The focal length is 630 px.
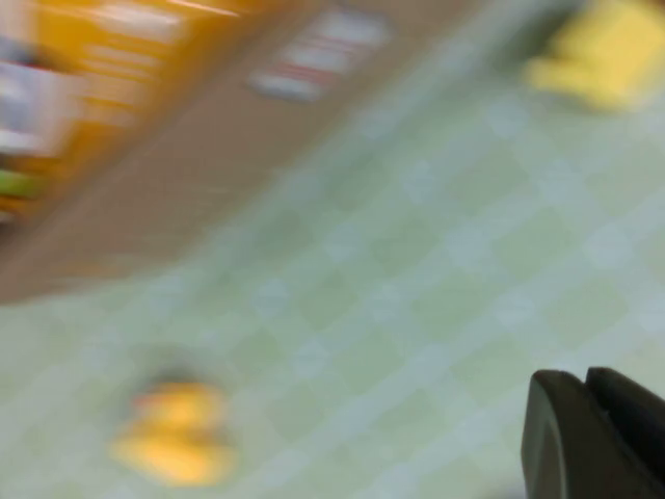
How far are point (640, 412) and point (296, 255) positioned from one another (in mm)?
249

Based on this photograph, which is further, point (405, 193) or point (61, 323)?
point (61, 323)

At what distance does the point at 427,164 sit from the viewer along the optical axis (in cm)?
31.1

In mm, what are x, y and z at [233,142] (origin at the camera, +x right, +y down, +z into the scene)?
(-35, -42, 229)

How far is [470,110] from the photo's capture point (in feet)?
0.997

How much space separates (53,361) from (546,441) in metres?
0.346

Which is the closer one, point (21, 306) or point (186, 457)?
point (186, 457)

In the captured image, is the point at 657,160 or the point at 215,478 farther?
the point at 215,478

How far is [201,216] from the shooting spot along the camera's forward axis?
28.5 centimetres

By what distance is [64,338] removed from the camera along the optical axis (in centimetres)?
37.7

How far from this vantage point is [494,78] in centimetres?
30.0

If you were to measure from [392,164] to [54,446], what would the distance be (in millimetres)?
261

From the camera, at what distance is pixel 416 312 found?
0.315 metres

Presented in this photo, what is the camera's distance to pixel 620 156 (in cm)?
28.4

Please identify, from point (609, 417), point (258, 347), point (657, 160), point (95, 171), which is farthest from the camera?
point (258, 347)

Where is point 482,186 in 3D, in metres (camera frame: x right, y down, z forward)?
(0.074, -0.034, 0.303)

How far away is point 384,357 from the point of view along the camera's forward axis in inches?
12.60

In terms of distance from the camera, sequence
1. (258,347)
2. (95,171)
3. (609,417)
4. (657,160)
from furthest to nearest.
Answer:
(258,347)
(657,160)
(95,171)
(609,417)

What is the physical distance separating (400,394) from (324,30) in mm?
192

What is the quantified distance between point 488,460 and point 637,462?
24.1 cm

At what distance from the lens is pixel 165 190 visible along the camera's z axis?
22.9 cm

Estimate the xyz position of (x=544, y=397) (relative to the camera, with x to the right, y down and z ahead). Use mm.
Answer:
(34, 22, 101)

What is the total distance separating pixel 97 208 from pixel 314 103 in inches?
3.57
